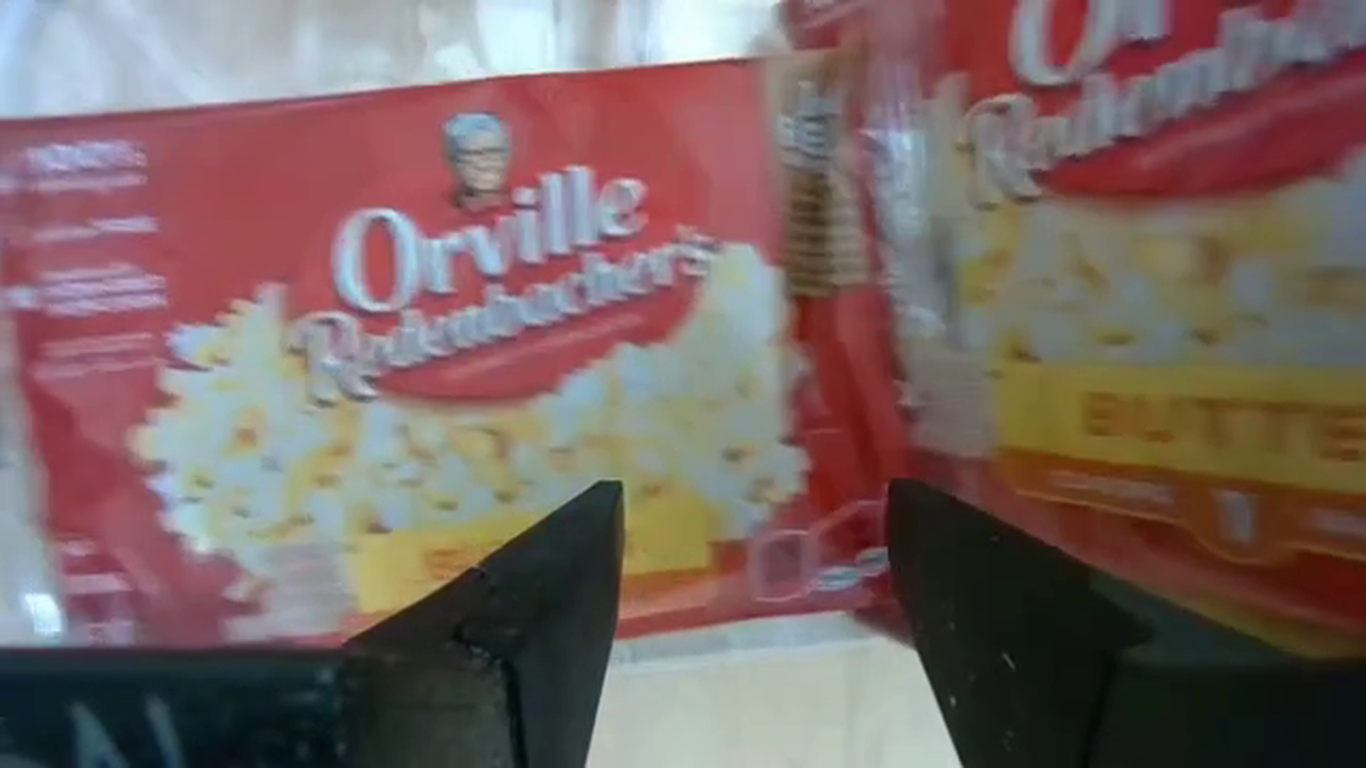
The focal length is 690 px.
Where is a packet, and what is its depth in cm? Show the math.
Location: (400, 308)
Edge pixels: (29, 403), (860, 331)
Apparent span = √((860 - 29)² + (403 - 331)²) = 834 px
Real span ≈ 13.9 cm
Distance = focal length · real span / apparent span = 690 · 13.9 / 834 = 11.5 cm
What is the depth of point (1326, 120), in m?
0.071
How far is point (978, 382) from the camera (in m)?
0.109
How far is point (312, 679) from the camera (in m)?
0.035
